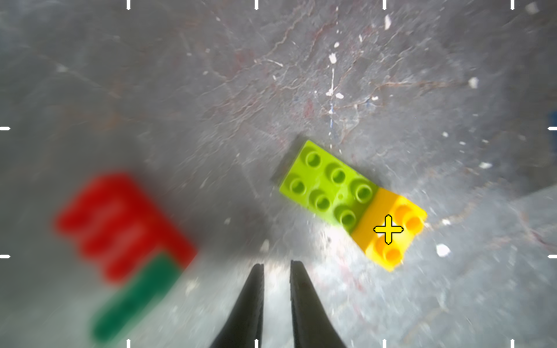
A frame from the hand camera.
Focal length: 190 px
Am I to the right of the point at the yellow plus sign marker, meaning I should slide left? No
